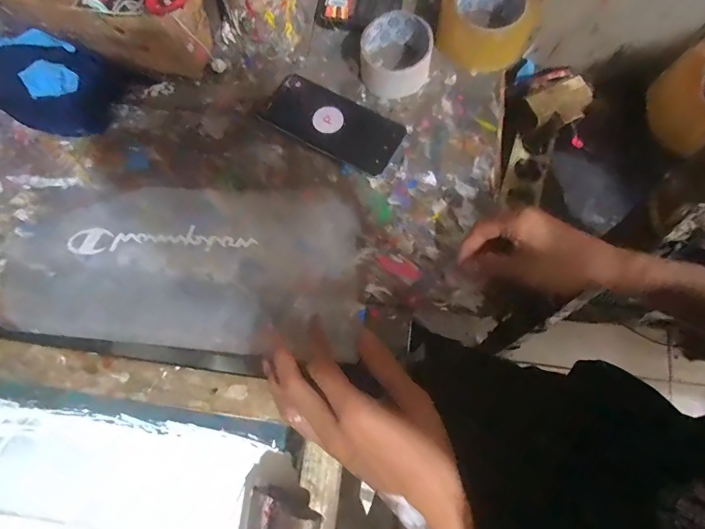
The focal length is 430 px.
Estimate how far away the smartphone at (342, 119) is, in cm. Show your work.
Edge pixels: (272, 94), (394, 153)
Physical size across the line of sight ≈ 15.9 cm
Size in the image = √((394 − 272)² + (153 − 94)²) = 136 px
Distance from the camera = focal length × physical size ÷ size in the image = 430 × 15.9 ÷ 136 = 50.3 cm
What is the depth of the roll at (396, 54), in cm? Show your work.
Edge pixels: (396, 10), (396, 99)
Physical size across the line of sight ≈ 10.3 cm
Size in the image = 99 − 10 = 89 px
Distance from the camera = focal length × physical size ÷ size in the image = 430 × 10.3 ÷ 89 = 49.8 cm
